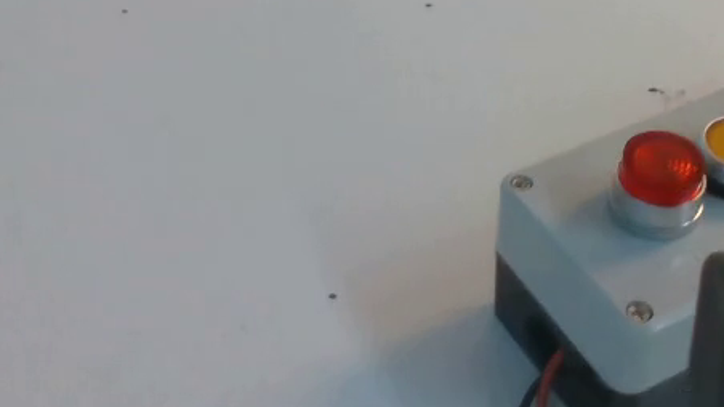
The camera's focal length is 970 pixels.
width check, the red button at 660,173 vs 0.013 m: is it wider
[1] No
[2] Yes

2

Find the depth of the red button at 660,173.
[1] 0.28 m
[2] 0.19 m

1

